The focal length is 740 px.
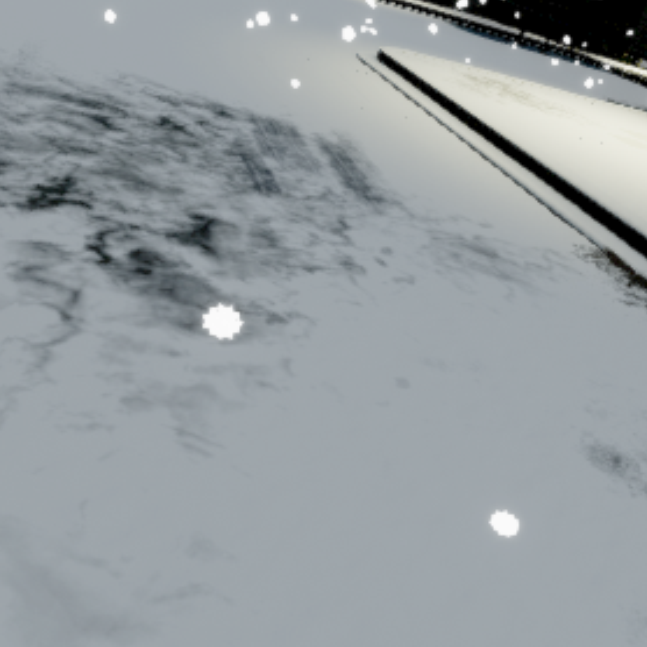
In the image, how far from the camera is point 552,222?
7857 millimetres

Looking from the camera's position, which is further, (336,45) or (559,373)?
(336,45)

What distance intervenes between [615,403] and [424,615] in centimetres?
238

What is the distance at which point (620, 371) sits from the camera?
4.92 meters

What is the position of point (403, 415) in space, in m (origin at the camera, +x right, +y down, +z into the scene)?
(0.44, 0.48, 3.85)

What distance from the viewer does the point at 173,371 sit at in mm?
3798

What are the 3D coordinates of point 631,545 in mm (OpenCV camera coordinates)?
(1443, 1037, 3283)

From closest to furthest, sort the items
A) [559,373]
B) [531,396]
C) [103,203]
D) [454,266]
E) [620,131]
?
[531,396] → [559,373] → [103,203] → [454,266] → [620,131]

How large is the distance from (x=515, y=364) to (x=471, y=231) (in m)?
2.49

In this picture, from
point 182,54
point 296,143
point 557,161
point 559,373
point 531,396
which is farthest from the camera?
point 182,54

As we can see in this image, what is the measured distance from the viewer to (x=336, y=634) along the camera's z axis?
2.57 metres

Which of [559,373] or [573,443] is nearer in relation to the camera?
[573,443]

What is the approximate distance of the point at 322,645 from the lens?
252 centimetres

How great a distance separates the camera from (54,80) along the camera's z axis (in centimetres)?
790

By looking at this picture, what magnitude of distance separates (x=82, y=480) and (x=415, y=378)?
191 cm

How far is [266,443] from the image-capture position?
342 cm

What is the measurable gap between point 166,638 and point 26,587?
1.58 feet

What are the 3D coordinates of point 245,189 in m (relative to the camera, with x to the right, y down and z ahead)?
(-0.61, -1.12, 6.41)

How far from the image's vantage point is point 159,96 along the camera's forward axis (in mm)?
8382

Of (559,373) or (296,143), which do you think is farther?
(296,143)

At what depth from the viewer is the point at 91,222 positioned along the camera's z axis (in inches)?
202

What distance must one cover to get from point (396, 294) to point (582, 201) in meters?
4.15

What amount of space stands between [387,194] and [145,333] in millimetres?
3800
